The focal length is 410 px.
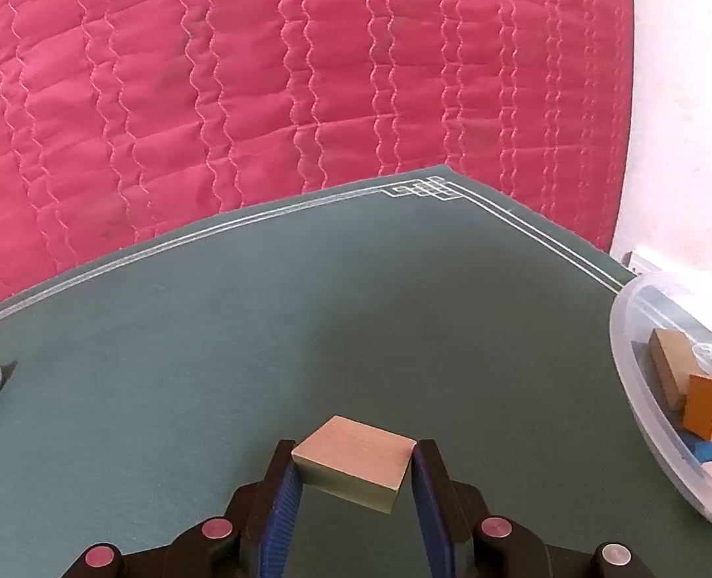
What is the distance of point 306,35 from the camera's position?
367 millimetres

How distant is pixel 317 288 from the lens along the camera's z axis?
0.286m

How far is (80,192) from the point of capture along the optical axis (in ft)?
1.106

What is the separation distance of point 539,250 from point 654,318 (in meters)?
0.119

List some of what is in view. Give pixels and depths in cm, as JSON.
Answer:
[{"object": "green mat", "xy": [161, 396], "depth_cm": 20.7}, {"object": "pink quilted bed cover", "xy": [227, 48], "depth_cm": 34.3}, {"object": "tan wooden block", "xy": [355, 462], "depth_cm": 10.0}]

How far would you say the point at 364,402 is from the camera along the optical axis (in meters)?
0.198

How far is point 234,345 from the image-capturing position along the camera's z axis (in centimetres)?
24.1

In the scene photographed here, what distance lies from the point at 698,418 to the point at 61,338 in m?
0.424

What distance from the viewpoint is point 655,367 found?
19.3 centimetres

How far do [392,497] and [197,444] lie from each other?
0.126 metres

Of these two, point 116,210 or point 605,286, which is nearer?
point 605,286

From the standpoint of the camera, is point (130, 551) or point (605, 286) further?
point (605, 286)

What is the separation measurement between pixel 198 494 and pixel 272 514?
10.9 cm

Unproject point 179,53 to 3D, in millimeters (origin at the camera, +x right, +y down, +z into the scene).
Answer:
(-170, -238, 325)

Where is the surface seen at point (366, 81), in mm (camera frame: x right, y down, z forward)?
(12, -238, 422)

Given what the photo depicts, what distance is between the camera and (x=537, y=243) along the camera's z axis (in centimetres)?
32.7

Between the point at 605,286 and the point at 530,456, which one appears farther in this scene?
the point at 605,286

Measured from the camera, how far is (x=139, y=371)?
8.89 inches
